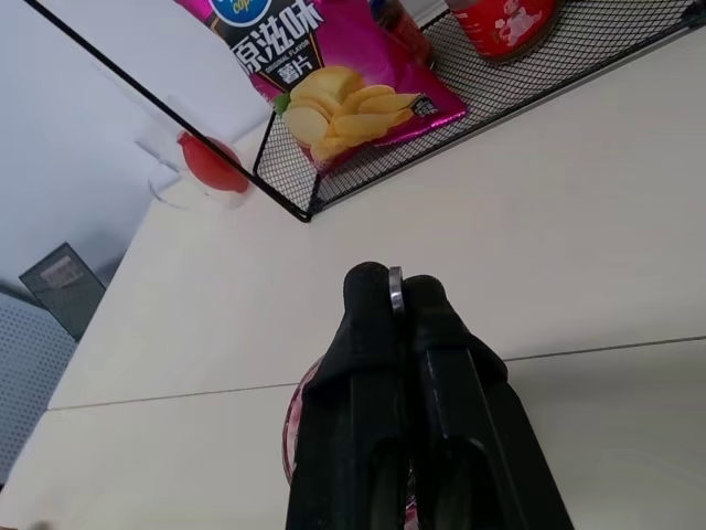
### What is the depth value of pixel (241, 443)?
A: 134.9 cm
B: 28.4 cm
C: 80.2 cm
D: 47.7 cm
B

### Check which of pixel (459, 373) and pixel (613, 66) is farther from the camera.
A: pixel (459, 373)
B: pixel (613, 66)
B

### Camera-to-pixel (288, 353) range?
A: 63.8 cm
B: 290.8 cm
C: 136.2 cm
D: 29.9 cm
D

